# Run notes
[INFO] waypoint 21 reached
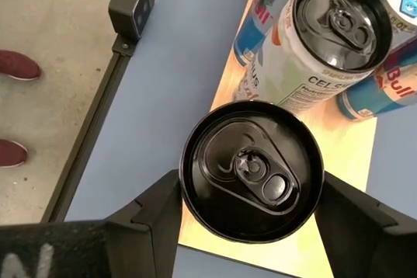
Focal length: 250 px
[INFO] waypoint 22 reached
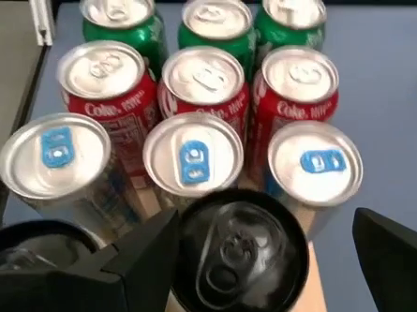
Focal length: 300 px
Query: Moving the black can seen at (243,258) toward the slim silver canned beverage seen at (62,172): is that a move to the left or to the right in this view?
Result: left
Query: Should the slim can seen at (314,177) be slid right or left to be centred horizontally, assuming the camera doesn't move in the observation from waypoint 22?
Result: left
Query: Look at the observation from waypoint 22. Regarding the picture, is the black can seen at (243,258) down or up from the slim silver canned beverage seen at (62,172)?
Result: down
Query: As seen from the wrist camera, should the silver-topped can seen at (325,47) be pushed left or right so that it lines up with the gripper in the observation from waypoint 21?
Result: left
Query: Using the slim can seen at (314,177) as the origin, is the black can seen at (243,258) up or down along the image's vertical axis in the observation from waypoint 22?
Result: down
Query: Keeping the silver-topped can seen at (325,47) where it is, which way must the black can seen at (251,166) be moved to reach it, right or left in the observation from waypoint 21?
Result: right
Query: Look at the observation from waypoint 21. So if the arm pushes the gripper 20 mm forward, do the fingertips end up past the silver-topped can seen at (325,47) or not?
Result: No
